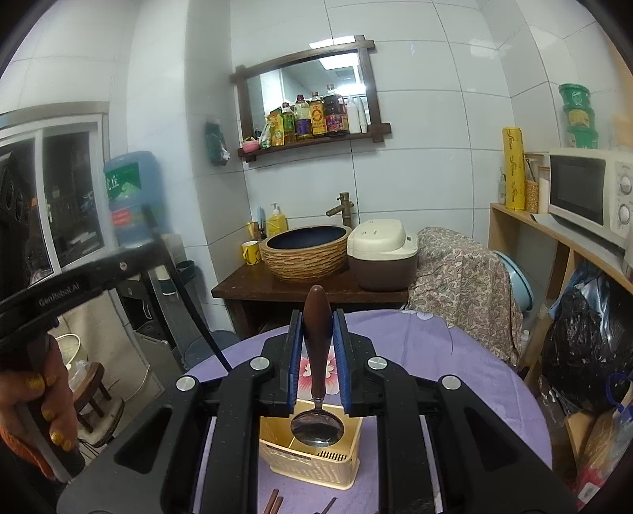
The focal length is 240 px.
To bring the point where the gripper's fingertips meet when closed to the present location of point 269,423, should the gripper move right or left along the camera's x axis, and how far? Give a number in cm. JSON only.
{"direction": "left", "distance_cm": 6.8}

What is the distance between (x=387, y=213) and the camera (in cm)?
113.3

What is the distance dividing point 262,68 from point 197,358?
56.41 inches

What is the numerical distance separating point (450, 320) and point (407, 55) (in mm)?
1182

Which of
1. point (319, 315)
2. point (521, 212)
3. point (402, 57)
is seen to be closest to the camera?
point (319, 315)

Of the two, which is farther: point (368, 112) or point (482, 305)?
point (368, 112)

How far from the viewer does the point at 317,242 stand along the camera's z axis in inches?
43.40

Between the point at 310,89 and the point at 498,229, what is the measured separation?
46.34 inches

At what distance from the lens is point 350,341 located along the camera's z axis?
91 mm

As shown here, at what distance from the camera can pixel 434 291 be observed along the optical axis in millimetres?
717

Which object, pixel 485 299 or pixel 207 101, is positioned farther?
pixel 207 101

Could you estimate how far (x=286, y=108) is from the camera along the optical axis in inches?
39.20

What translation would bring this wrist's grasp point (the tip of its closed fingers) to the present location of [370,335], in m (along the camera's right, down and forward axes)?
(0.126, 0.155, 0.421)

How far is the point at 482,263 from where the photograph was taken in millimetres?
657

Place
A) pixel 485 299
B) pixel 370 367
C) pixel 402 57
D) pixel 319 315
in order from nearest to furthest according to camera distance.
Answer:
pixel 370 367 → pixel 319 315 → pixel 485 299 → pixel 402 57

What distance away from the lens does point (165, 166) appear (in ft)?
2.893

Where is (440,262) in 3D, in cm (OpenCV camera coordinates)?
(40.6, 2.3, 73.0)

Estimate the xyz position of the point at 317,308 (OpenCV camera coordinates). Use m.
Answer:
(0.000, 0.025, 0.112)

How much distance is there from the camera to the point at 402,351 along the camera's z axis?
1.576ft

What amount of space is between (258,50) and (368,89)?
673mm

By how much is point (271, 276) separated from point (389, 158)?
0.759m

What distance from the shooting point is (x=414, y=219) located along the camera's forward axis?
110.6 cm

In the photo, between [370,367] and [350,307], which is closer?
[370,367]

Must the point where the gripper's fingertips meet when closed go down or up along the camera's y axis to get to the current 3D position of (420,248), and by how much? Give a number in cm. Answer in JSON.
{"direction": "up", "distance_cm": 6.2}

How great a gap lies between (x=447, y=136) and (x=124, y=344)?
1887mm

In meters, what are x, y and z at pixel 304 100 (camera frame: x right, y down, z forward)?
(-0.059, -0.736, 0.988)

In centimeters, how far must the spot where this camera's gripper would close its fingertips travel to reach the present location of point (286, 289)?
77.2
